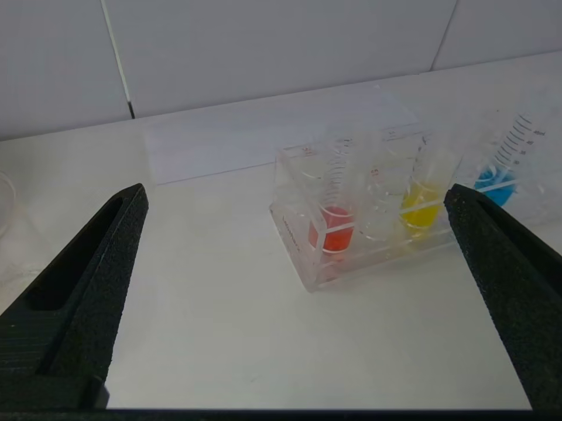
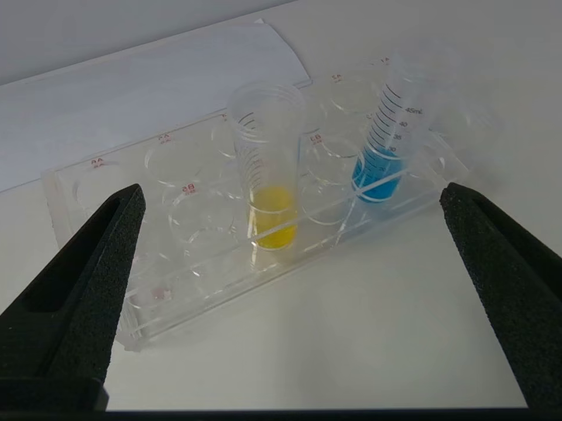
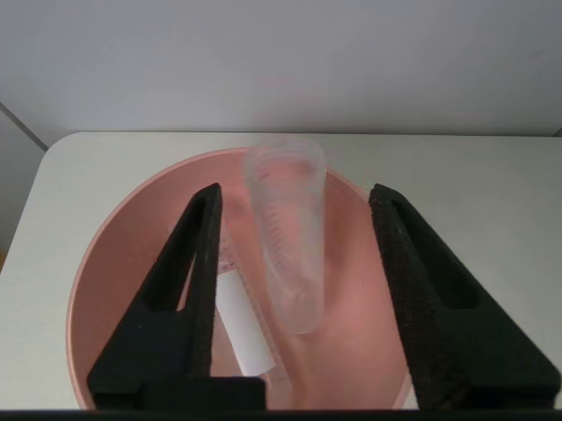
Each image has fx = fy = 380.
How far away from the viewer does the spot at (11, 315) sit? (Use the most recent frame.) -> 23.6cm
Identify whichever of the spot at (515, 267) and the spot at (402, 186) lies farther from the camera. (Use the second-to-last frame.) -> the spot at (402, 186)
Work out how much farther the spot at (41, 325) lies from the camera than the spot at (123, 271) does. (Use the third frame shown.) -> 4.5cm
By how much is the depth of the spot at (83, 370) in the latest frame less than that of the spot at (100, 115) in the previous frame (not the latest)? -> 14.4cm
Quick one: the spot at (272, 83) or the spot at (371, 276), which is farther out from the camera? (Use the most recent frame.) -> the spot at (272, 83)
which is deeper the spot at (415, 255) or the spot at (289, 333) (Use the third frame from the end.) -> the spot at (415, 255)
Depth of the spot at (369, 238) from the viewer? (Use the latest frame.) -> 18.4cm
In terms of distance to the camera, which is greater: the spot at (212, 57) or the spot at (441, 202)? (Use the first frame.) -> the spot at (212, 57)
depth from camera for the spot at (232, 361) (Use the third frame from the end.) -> 25.3cm
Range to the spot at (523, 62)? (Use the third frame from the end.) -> 55.8cm
